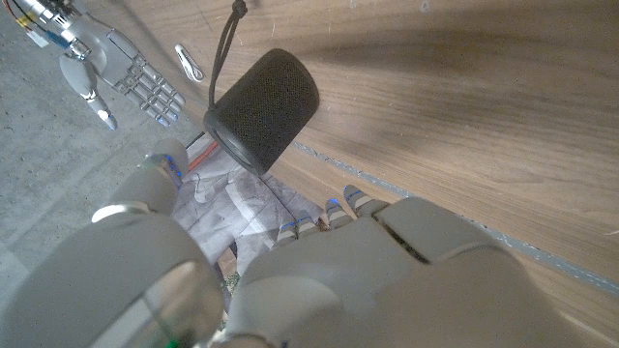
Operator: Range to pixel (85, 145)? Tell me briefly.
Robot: Around 30.4 inches.
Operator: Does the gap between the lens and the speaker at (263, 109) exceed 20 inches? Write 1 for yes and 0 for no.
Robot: 0
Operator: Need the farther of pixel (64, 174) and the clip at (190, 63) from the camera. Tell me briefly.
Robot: Farther: pixel (64, 174)
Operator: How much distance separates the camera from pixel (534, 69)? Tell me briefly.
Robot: 4.2 inches.
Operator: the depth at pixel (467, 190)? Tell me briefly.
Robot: It's 7.7 inches away.
